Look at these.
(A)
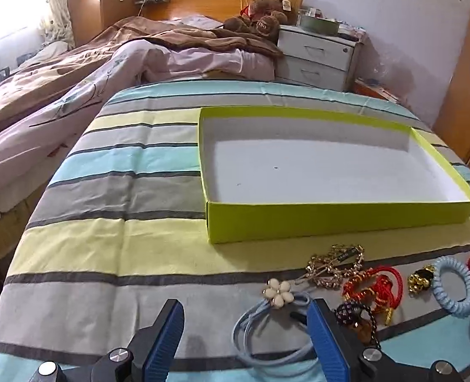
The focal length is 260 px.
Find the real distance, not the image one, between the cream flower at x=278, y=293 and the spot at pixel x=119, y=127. roughly 26.9 centimeters
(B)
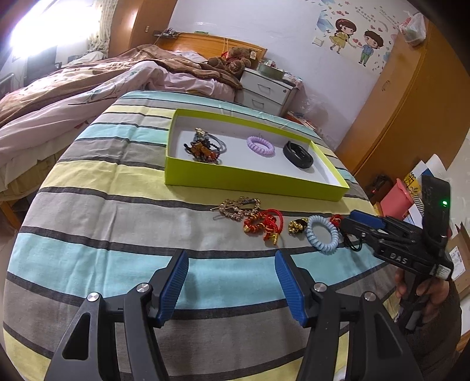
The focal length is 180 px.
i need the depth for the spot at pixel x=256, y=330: roughly 11.4 centimeters
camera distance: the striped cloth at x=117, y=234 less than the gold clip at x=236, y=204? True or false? true
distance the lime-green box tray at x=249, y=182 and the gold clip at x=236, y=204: roughly 3.0 centimeters
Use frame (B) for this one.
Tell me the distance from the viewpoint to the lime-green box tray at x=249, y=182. roughly 20.1 centimeters
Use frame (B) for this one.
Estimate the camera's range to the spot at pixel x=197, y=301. roughly 11.7 centimeters
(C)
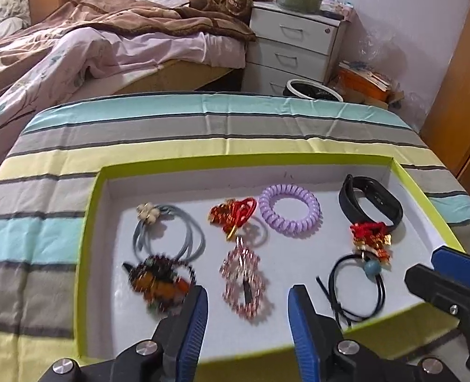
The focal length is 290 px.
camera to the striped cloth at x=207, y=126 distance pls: roughly 32.6 centimeters
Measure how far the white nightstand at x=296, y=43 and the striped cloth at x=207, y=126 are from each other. roughly 103.6 centimeters
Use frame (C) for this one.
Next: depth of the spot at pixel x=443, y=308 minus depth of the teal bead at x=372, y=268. roughly -7.9 centimeters
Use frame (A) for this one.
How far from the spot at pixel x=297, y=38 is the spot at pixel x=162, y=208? roughly 131.1 centimeters
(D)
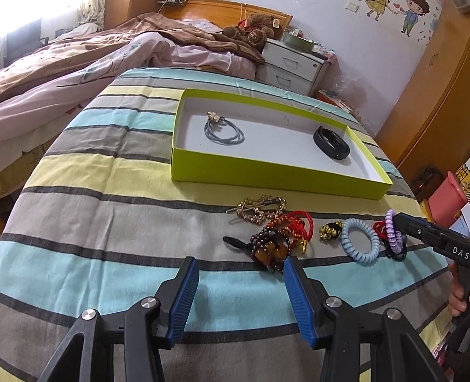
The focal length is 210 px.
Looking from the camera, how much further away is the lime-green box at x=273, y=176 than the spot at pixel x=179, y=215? roughly 3.0 centimeters
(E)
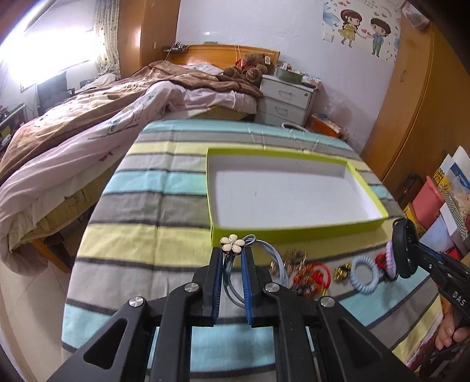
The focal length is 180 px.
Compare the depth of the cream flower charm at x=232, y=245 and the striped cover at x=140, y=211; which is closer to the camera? the cream flower charm
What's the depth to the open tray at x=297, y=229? roughly 17.7 centimeters
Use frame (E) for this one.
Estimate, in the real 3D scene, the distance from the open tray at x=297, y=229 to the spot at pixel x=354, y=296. roughly 11.5 centimeters
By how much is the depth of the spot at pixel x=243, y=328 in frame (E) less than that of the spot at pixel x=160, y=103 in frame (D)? 15.1 centimeters
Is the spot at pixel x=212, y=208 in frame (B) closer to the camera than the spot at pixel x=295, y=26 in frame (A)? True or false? true
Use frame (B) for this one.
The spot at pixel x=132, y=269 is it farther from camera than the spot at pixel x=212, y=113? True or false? false
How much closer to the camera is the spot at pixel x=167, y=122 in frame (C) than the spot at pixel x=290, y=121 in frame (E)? 89.7 centimeters
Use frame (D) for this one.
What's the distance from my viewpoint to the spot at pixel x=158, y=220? roughly 15.4 centimeters
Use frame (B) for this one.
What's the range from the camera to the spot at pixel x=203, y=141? roughly 21.5 centimeters
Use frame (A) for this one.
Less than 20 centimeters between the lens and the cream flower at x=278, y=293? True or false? true
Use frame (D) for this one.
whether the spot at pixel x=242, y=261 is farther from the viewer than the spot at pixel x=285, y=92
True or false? false
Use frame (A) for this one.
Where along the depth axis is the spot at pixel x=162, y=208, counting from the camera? roughly 18.7 centimeters
